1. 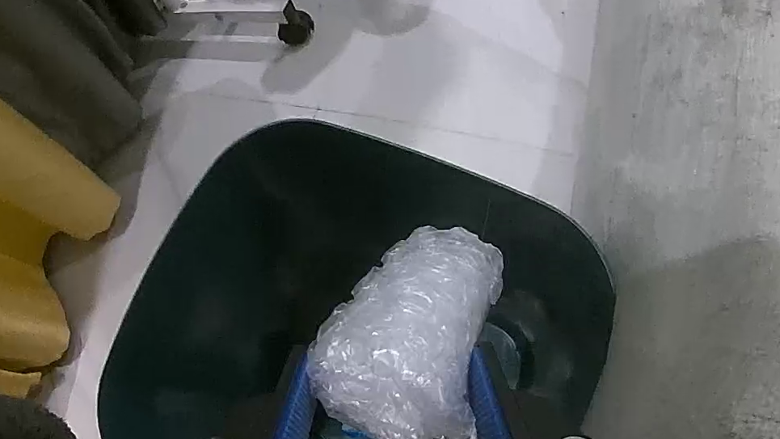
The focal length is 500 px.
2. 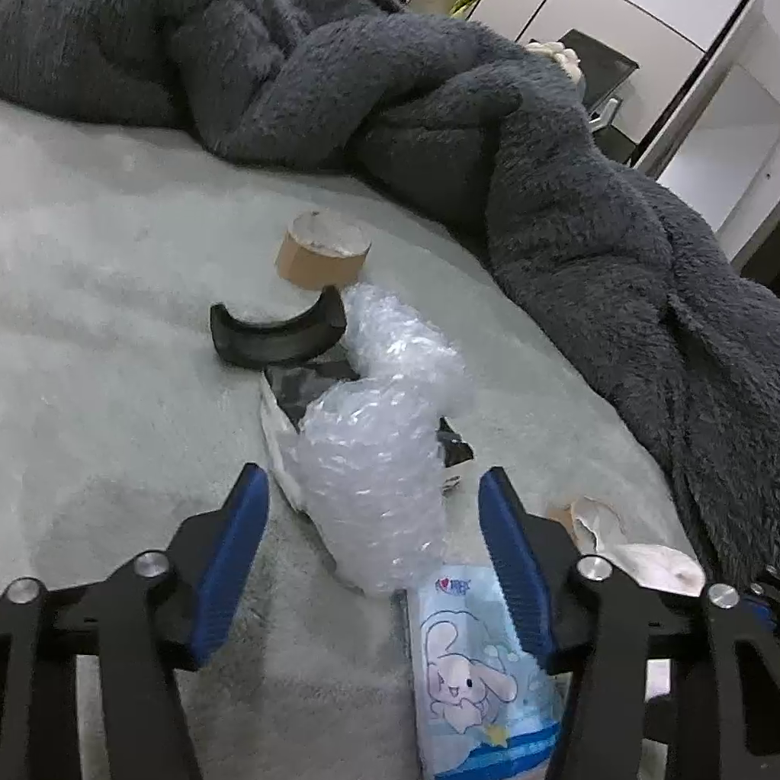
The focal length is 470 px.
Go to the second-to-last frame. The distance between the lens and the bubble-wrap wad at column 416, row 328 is 11.4 centimeters.
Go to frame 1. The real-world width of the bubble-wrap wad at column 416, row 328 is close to 3.5 centimeters.
